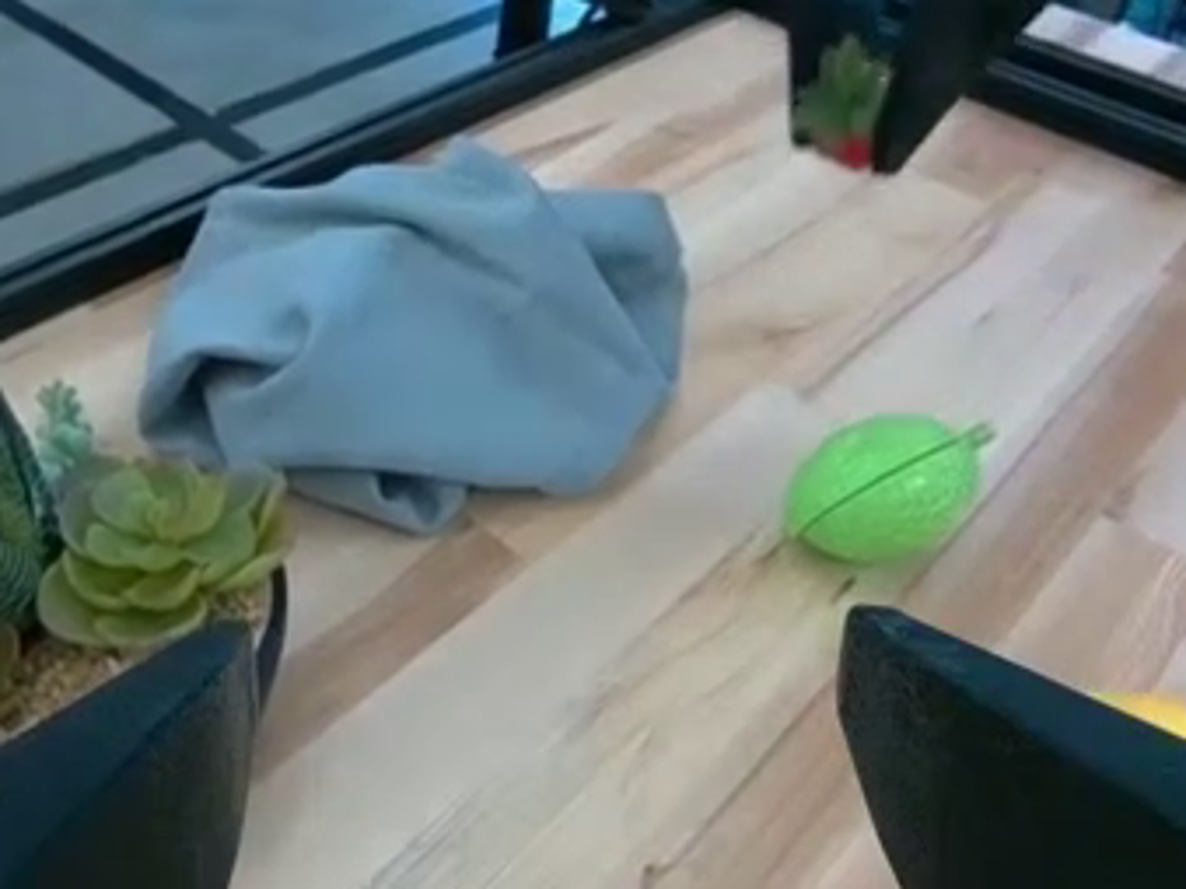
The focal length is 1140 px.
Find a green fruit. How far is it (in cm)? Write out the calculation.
Pixel: (883, 491)
Endpoints: (788, 490), (974, 490)
Apparent span = 974 - 788 = 186 px
Physical span ≈ 6.0 cm
Depth = focal length * physical span / apparent span = 1140 * 6.0 / 186 = 36.8 cm
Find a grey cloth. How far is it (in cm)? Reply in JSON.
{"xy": [414, 348], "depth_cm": 39.3}
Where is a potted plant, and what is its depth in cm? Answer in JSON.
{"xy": [1, 561], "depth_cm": 26.0}
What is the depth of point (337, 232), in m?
0.440
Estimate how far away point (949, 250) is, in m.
0.558
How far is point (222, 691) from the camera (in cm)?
9.2
